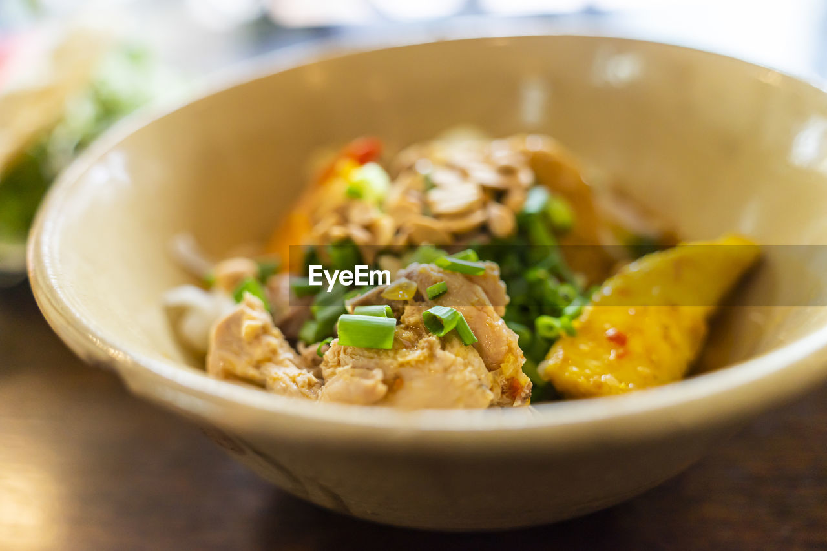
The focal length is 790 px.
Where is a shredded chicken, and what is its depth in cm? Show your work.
Location: (434, 355)
Edges: (324, 373), (515, 335)
Size in the image = sqrt((515 - 324)^2 + (373 - 335)^2) = 195 px
True size: about 4.1 cm
Depth = focal length * true size / size in the image = 790 * 4.1 / 195 = 16.6 cm
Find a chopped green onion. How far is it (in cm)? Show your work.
Location: (448, 323)
Edges: (422, 312), (475, 336)
Size in the image = sqrt((475 - 422)^2 + (336 - 312)^2) = 58 px
True size: about 1.2 cm
Depth = focal length * true size / size in the image = 790 * 1.2 / 58 = 16.3 cm
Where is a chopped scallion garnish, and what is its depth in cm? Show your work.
Location: (366, 331)
Edges: (338, 329), (393, 332)
Size in the image = sqrt((393 - 338)^2 + (332 - 329)^2) = 55 px
True size: about 1.2 cm
Depth = focal length * true size / size in the image = 790 * 1.2 / 55 = 17.2 cm
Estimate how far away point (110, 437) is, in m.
0.225
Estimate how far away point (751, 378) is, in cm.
13.4
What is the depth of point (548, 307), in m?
0.209
